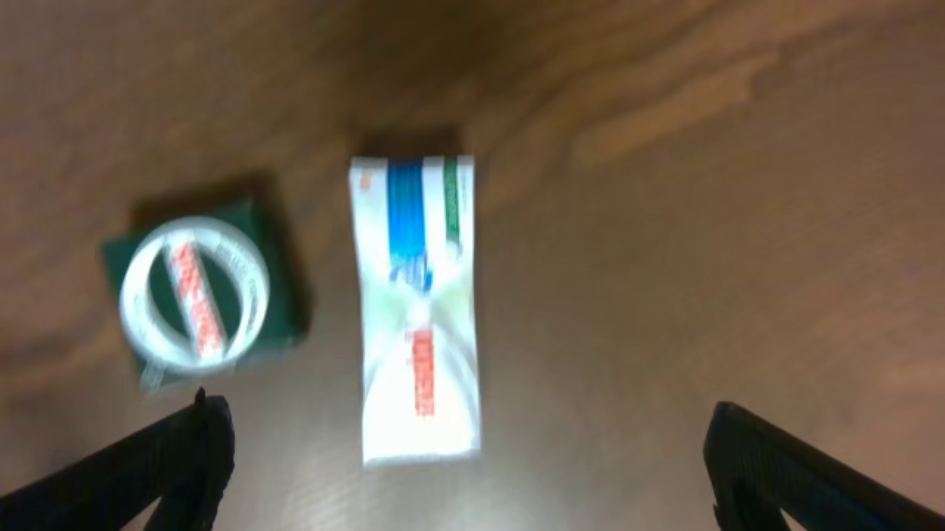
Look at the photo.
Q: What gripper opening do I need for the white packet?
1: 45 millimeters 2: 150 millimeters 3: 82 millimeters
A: 1
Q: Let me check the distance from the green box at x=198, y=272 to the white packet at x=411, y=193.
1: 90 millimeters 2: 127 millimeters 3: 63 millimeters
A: 1
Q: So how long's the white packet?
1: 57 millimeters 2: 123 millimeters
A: 2
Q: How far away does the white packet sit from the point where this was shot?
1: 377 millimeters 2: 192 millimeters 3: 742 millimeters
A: 2
